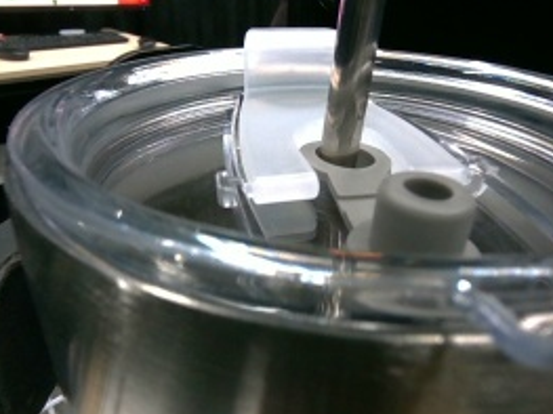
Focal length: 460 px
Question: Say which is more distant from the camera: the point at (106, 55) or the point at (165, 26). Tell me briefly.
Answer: The point at (165, 26).

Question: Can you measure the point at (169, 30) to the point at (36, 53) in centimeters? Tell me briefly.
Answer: It's about 62 centimetres.

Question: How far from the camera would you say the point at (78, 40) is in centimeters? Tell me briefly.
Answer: Looks like 160 centimetres.

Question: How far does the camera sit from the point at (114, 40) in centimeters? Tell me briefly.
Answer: About 162 centimetres from the camera.

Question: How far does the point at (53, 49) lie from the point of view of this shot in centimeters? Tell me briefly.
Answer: About 151 centimetres from the camera.

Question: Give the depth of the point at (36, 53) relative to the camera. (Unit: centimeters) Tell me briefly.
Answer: Around 146 centimetres.

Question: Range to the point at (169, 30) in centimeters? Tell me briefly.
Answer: About 193 centimetres.

